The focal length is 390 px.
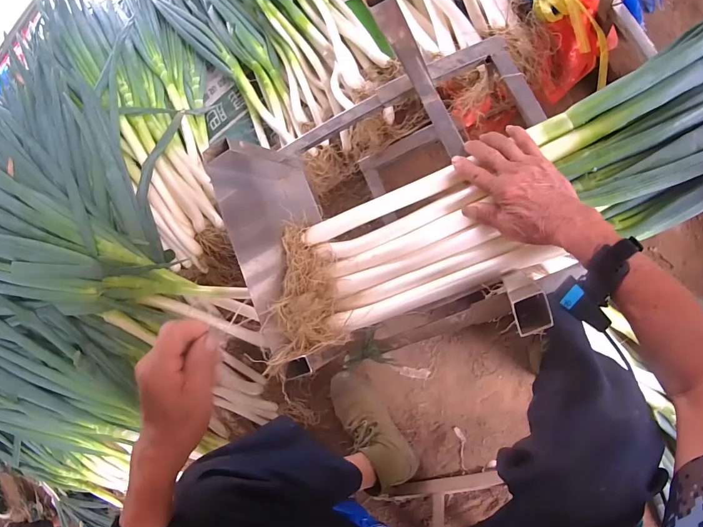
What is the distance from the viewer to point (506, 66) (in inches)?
17.28

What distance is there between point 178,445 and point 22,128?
79.3 cm

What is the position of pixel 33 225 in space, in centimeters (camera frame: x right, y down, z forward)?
(-60.9, -7.8, 55.4)

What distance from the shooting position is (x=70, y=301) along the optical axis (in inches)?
23.48

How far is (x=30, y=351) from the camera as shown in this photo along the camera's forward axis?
583 mm

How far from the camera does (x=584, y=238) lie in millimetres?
335

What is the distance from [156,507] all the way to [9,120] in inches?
32.39

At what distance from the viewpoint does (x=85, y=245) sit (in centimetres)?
58.2

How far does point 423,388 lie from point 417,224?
1.192 ft

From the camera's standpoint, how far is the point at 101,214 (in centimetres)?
66.9

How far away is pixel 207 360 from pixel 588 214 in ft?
1.291

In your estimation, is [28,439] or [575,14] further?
[28,439]

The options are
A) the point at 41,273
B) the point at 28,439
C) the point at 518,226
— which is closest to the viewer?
the point at 518,226

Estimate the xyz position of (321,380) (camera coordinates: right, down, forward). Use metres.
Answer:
(-0.058, 0.236, 0.752)

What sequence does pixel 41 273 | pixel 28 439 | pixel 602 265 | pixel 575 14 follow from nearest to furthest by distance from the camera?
1. pixel 602 265
2. pixel 575 14
3. pixel 41 273
4. pixel 28 439

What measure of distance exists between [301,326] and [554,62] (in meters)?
0.583

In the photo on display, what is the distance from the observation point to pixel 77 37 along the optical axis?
651mm

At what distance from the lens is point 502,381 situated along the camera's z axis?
0.652m

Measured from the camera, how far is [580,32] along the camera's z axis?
18.05 inches

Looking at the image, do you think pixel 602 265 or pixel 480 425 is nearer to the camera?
pixel 602 265

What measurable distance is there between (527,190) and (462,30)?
1.247ft

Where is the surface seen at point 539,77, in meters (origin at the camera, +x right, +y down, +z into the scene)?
(0.305, -0.293, 0.510)
